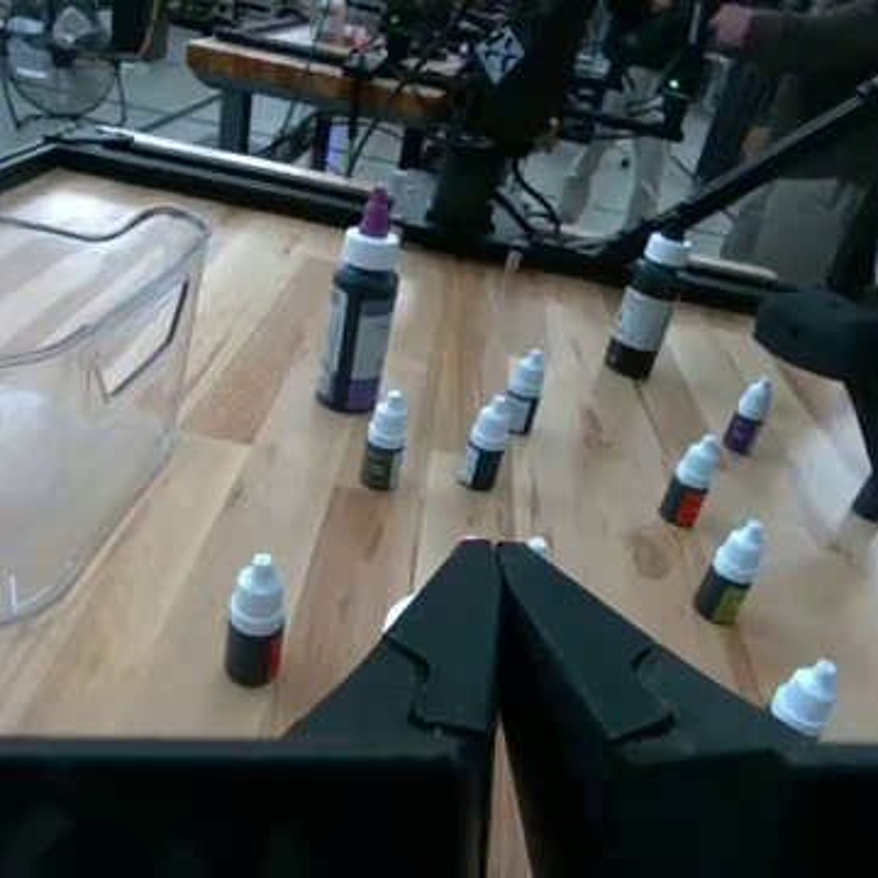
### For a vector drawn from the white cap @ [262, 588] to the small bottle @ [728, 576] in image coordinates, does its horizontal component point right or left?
Right

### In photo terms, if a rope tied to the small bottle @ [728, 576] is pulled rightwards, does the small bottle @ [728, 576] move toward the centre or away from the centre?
Away from the centre

